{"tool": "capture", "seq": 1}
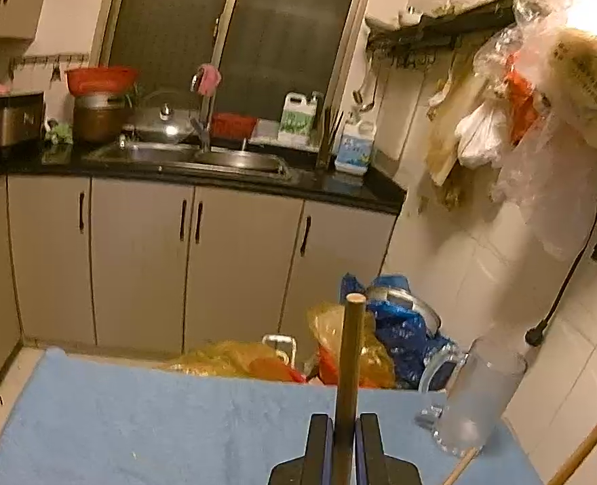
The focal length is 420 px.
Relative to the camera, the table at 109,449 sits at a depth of 0.39 m.
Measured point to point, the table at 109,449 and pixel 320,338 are 0.65 m apart.
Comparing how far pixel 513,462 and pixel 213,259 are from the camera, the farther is pixel 213,259.
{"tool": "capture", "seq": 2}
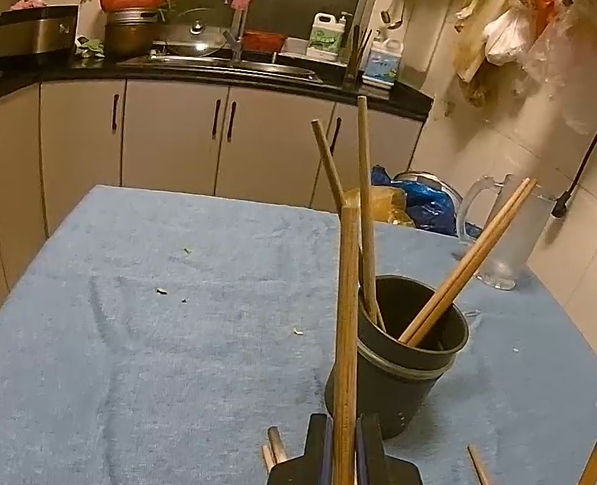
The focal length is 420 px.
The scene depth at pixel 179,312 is 0.37 m.
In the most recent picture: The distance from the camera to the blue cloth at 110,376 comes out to 0.29 m.
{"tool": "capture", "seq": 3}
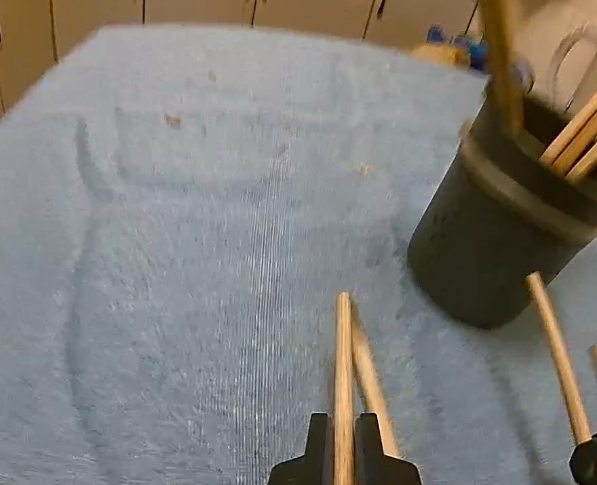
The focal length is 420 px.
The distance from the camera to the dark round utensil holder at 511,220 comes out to 0.15 m.
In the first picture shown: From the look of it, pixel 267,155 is 1.74 m from the camera.
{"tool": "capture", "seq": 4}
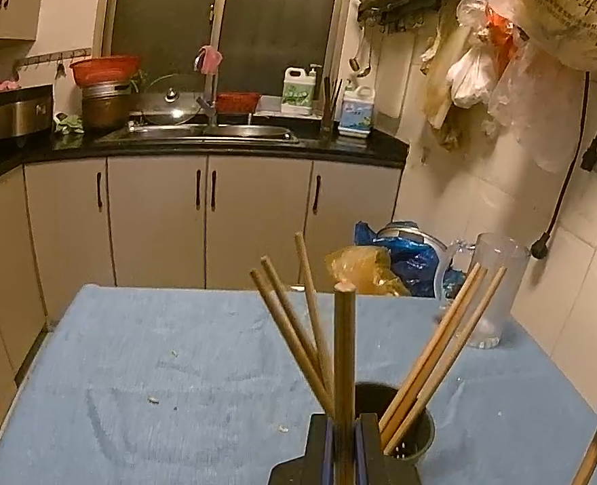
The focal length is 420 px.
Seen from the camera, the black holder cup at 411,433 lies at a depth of 0.29 m.
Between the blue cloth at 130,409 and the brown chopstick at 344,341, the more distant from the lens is the blue cloth.
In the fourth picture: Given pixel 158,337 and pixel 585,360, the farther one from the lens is pixel 585,360.
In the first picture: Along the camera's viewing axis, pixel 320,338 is 0.98 m out.
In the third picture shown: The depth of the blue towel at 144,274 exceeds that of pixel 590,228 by 0.05 m.
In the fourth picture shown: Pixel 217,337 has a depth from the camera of 0.51 m.
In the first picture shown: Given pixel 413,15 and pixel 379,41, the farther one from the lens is pixel 379,41.
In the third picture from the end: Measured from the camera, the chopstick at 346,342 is 0.11 m away.
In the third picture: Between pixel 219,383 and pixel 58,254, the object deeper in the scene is pixel 58,254.
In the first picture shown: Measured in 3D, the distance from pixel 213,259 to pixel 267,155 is 0.54 m.
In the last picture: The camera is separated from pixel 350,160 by 1.49 m.
